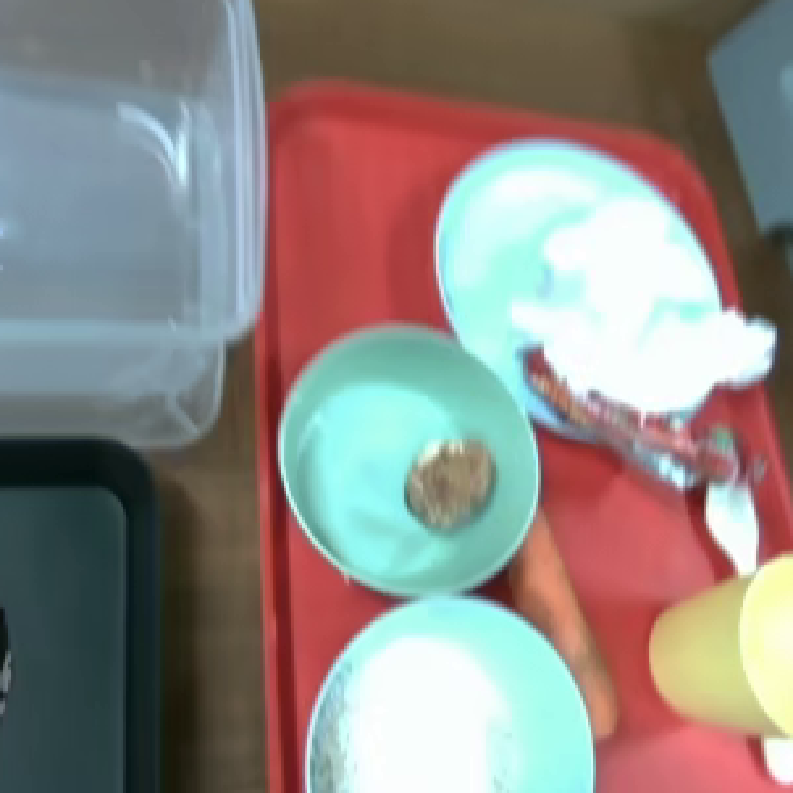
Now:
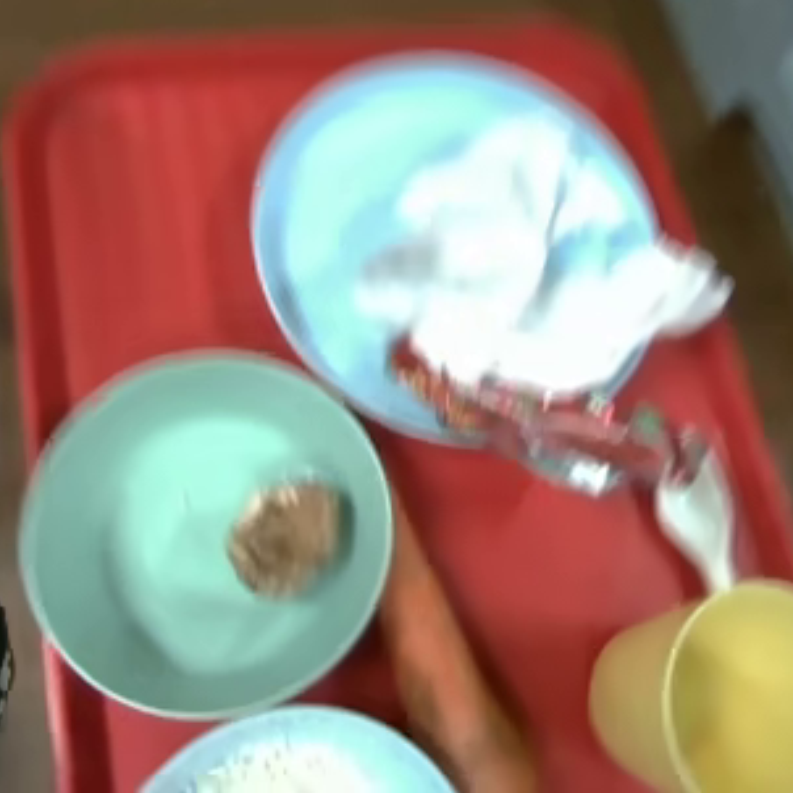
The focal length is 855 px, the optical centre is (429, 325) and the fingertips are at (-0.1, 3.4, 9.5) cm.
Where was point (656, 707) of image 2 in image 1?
[731, 639]
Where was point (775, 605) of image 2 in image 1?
out of view
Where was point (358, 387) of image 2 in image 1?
[499, 381]
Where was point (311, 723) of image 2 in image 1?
[477, 613]
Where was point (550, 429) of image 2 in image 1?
[641, 436]
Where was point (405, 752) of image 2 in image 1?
[542, 646]
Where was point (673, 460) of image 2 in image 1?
[739, 469]
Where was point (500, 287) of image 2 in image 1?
[613, 322]
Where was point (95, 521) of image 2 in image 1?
[301, 445]
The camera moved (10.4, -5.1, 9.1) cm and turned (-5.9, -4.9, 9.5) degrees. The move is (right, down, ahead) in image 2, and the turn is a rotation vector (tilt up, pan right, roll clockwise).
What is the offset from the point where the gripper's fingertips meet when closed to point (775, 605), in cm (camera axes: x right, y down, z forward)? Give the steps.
Match in image 1: out of view, so can't triangulate
Depth ≈ 28.3 cm
Right of the camera ≈ 11.6 cm
Down from the camera ≈ 9.3 cm
From the fingertips = (right, down, depth) - fingertips = (11.6, 9.3, 28.3) - (-0.1, 3.4, 9.5) = (11.7, 5.9, 18.8) cm
Would the fingertips close on that exact spot? no
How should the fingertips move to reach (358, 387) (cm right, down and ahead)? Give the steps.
Match in image 1: (499, 381)
Lens distortion: small
With the camera's turn undone = (499, 381) rotated by (5.9, 4.9, -9.5) degrees = (574, 275)
Disparity in x = 574 - 358 = 216 px
Pixels from centre = 574 - 429 = 145 px
Depth = (focal length × move right - pixels from centre × move ahead) / disparity = (855 × 10.4 - 145 × 9.1) / 216 = (8892 - 1319.5) / 216 = 7572.5 / 216 = 35.1 cm
Right of the camera = (x - centre x) × depth / focal length = (358 - 429) × 35.1 / 855 = -2.9 cm
Down from the camera = (y - centre y) × depth / focal length = (387 - 325) × 35.1 / 855 = 2.5 cm
From the fingertips = (right, down, depth) - fingertips = (-2.9, 2.5, 35.1) - (-0.1, 3.4, 9.5) = (-2.8, -0.9, 25.6) cm
Would the fingertips close on that exact spot? no
